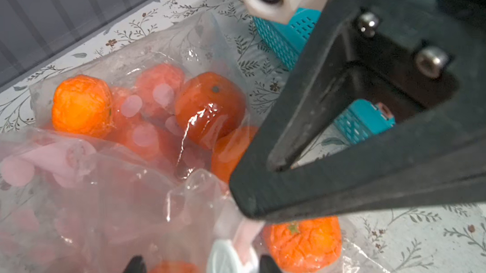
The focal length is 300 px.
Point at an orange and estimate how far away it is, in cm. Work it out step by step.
Location: (83, 94)
Endpoints: (53, 101), (111, 109)
Apparent span = sqrt((111 - 53)^2 + (109 - 101)^2) = 59 px
Real span ≈ 5.6 cm
Distance from the camera = focal length * real span / apparent span = 300 * 5.6 / 59 = 28.5 cm
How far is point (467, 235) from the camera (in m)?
0.265
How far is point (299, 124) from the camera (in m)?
0.093
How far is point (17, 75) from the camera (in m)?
0.549
